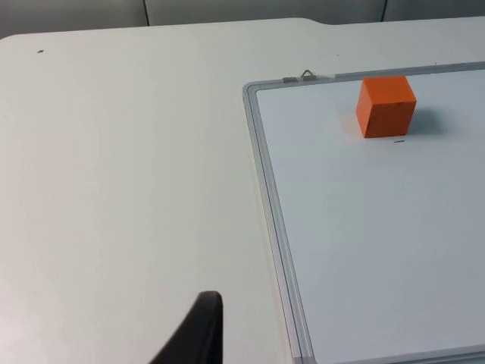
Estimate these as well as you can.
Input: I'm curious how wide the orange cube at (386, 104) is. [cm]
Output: My estimate is 6.9cm.
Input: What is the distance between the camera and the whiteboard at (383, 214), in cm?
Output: 47.4cm, roughly.
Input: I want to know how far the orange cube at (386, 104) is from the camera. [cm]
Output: 50.8cm.
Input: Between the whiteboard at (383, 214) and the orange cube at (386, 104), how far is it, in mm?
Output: The distance is about 123mm.
